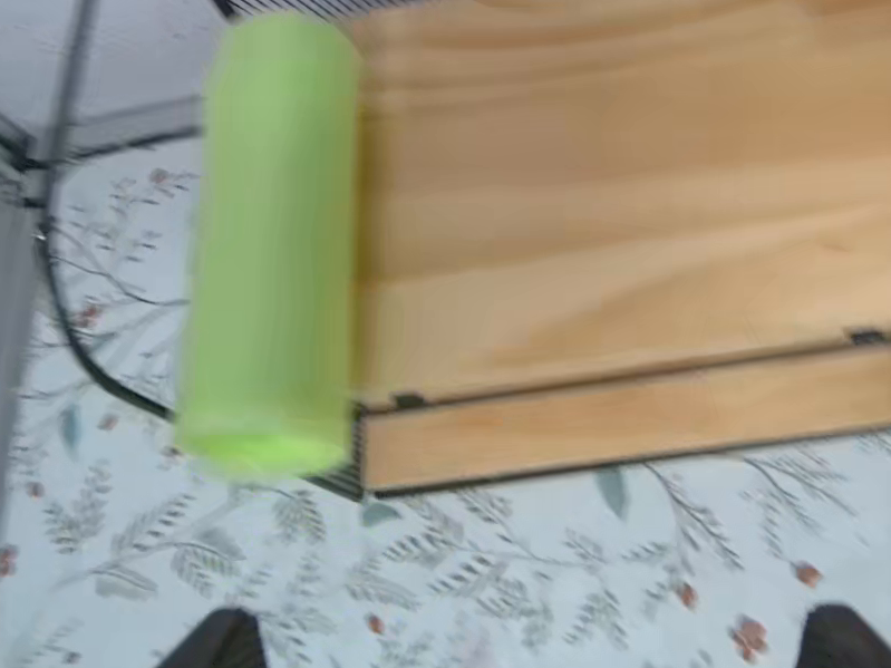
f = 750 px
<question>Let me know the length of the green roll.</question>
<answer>5.5 inches</answer>
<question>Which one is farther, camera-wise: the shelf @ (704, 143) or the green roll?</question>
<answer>the shelf</answer>
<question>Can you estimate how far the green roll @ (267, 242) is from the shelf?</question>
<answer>5.6 inches</answer>
